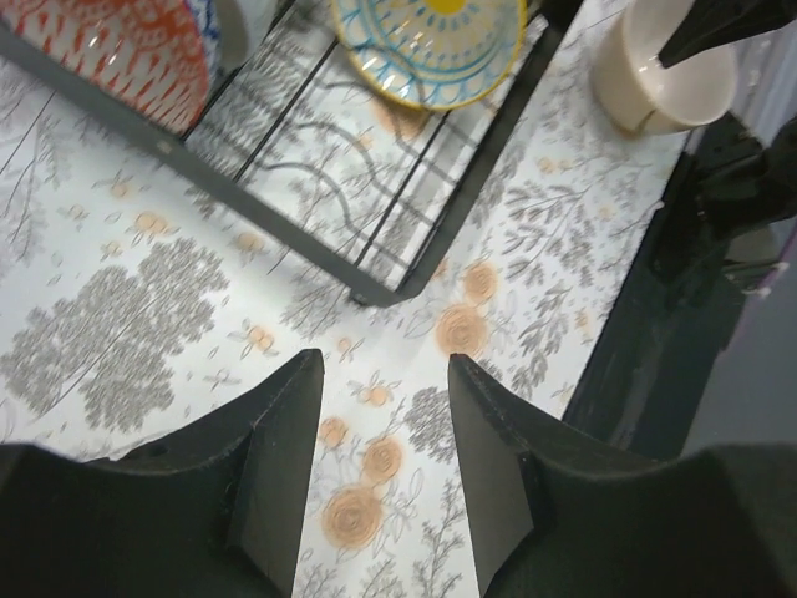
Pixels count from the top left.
Operator: Gripper tips nearest to the red-patterned bowl near column 137, row 49 or the plain cream bowl near column 649, row 99?
Robot: red-patterned bowl
